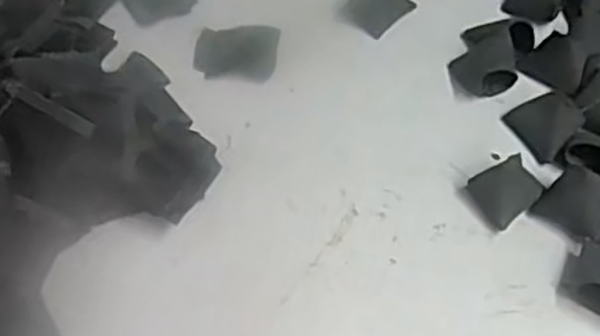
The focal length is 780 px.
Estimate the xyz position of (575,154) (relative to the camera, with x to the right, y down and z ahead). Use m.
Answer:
(0.173, -0.009, 0.484)

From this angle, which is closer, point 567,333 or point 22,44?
point 567,333

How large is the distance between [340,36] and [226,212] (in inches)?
6.47

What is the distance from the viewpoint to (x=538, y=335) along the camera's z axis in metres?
0.428

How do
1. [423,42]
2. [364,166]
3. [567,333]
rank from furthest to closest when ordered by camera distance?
[423,42], [364,166], [567,333]

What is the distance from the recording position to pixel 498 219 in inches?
18.29

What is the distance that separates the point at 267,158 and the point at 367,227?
0.259ft

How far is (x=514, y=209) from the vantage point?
0.468 m

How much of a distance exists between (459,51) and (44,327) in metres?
0.329

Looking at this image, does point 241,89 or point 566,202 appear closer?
point 566,202

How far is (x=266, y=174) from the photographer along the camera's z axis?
1.598 feet

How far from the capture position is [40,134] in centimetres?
41.9

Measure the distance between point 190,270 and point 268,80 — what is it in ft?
0.492

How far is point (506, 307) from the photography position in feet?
1.428

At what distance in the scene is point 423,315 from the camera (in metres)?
0.433

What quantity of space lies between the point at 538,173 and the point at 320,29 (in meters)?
0.183

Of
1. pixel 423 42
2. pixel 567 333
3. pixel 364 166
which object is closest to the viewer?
pixel 567 333

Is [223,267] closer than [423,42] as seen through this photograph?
Yes

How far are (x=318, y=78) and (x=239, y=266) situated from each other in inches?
5.97

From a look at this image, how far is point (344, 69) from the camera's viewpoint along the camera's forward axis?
538mm

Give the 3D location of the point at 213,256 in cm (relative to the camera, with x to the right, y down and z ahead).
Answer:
(-5.0, 5.2, 45.4)

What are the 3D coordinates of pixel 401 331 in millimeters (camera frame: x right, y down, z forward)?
(56, 91, 427)

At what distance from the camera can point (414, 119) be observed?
513mm
